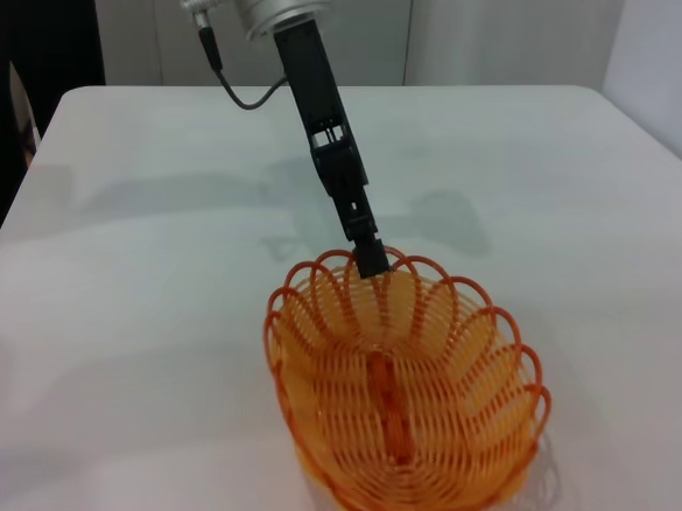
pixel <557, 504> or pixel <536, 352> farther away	Pixel <536, 352>
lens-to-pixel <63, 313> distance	452 mm
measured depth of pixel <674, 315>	500 mm
